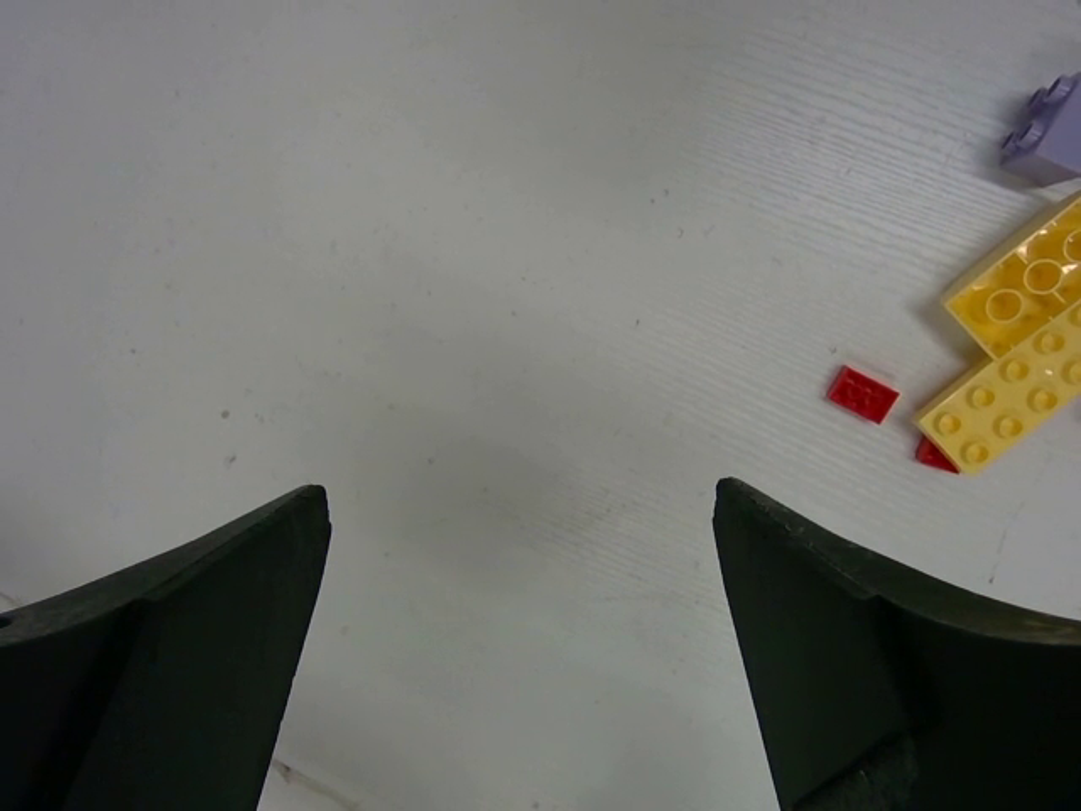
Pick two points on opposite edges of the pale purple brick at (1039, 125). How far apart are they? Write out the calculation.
Actual size ≈ 3.4 cm
Endpoints: (1039, 88), (1039, 183)
Size in the image = 183 - 88 = 95 px
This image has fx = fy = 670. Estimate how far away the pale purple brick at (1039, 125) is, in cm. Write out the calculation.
Distance = focal length · actual size / size in the image = 670 · 3.4 / 95 = 24.0 cm
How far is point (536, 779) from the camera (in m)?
0.38
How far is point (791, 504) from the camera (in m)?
0.31
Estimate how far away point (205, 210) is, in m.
0.36
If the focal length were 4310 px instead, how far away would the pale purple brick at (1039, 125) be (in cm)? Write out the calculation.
Distance = focal length · actual size / size in the image = 4310 · 3.4 / 95 = 154.3 cm
